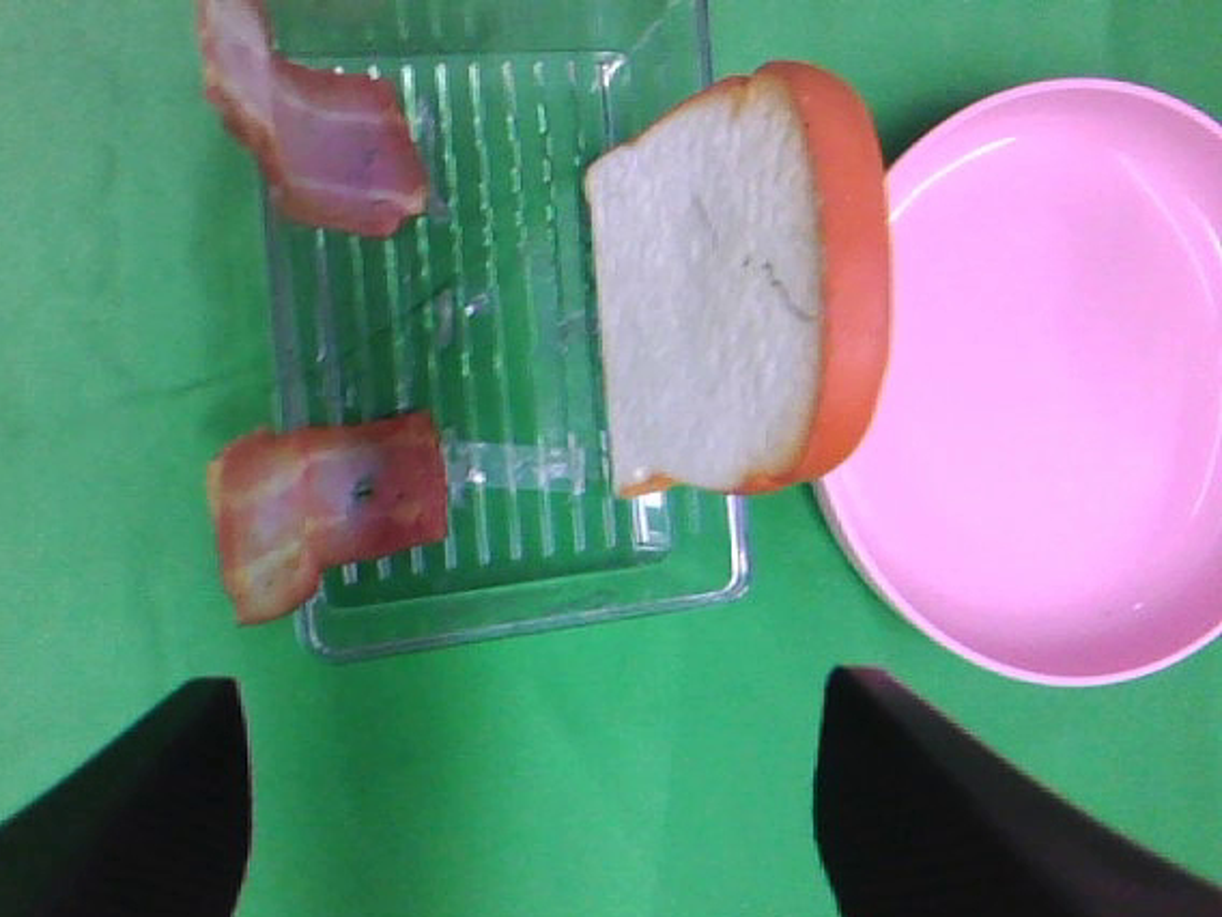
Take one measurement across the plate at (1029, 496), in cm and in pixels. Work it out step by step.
True size ≈ 19.9 cm
Opposite edges: (1019, 87), (1019, 676)
Size in pixels = 676 - 87 = 589 px
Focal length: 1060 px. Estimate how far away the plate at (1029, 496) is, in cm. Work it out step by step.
Depth = focal length · true size / size in pixels = 1060 · 19.9 / 589 = 35.8 cm
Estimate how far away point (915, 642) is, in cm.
38.9
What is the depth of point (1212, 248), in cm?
39.8
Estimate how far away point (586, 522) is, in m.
0.358
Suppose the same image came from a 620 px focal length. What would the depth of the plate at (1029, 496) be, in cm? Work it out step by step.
Depth = focal length · true size / size in pixels = 620 · 19.9 / 589 = 20.9 cm
